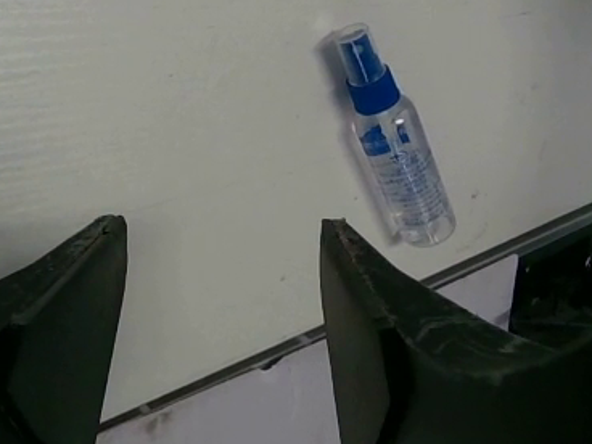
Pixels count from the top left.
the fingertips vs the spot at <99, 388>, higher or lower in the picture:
higher
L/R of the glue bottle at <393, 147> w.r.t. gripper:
right
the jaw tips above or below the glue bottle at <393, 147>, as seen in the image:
below
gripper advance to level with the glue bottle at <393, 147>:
4.9 in
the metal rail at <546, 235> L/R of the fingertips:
right
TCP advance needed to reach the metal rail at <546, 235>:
6.8 in
